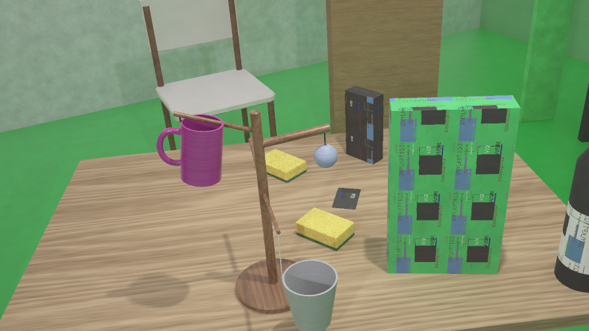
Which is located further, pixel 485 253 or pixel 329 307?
pixel 485 253

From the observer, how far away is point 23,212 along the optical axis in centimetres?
256.0

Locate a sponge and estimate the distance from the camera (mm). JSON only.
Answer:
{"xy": [284, 165], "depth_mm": 1382}

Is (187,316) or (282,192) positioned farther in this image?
(282,192)

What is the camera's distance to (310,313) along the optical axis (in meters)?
0.856

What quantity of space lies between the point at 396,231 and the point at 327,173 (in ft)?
1.369

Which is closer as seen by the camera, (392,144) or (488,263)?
(392,144)

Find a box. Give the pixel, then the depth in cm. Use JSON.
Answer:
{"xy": [364, 124], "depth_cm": 138.8}

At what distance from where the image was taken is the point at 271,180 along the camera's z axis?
138.7 cm

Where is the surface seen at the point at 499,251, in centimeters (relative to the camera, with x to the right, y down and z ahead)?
(36.7, 15.4, 100.9)

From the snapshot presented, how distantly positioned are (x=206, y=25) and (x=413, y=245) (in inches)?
71.28

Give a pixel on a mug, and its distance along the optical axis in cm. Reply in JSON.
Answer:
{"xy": [196, 151], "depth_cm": 84.3}

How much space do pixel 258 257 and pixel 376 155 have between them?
17.92 inches

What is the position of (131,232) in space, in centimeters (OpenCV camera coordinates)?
(-35.7, 14.7, 122.9)

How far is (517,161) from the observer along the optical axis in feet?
4.560

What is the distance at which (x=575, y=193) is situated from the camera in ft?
3.031

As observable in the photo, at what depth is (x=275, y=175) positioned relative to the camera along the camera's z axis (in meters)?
1.394

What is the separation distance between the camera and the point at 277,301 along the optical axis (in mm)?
991

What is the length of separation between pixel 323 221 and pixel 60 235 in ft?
1.912

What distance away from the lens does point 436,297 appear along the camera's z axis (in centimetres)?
99.4
